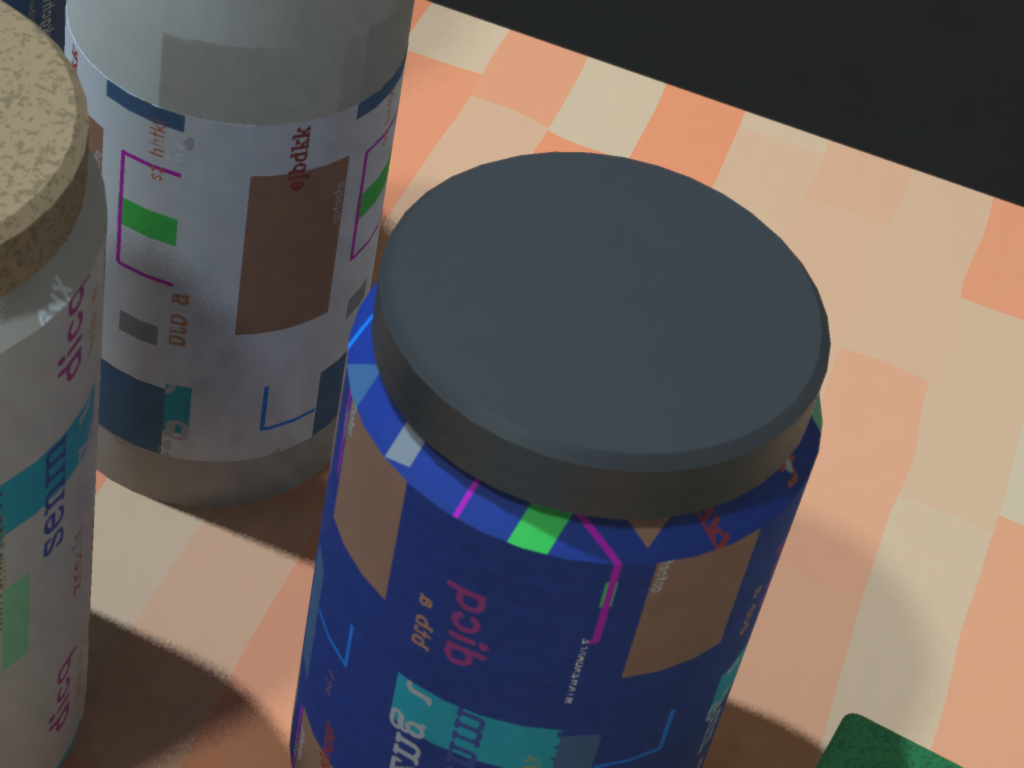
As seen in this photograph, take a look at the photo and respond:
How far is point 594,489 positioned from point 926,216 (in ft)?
0.947

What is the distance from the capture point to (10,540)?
0.379 meters

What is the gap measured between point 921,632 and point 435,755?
15.3cm

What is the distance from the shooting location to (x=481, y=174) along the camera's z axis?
390 mm

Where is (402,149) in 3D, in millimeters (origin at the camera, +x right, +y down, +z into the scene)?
(-29, -61, 602)

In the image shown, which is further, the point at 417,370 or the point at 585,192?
the point at 585,192

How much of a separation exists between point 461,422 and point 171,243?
11.9 cm

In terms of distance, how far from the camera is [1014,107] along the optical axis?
194.4 centimetres

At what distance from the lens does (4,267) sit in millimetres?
340

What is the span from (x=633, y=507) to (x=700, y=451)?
0.014m

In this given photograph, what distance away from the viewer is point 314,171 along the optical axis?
17.47 inches

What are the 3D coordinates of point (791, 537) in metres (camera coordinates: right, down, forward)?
(0.064, 0.035, 0.527)

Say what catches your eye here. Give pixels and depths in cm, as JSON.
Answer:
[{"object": "jar", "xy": [558, 473], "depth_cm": 35.1}]

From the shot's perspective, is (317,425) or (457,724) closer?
(457,724)

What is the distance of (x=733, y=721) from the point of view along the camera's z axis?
48.7 cm

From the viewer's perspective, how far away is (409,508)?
36.8 centimetres

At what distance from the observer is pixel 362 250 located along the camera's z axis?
18.75 inches

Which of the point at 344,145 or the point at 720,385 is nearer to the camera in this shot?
the point at 720,385
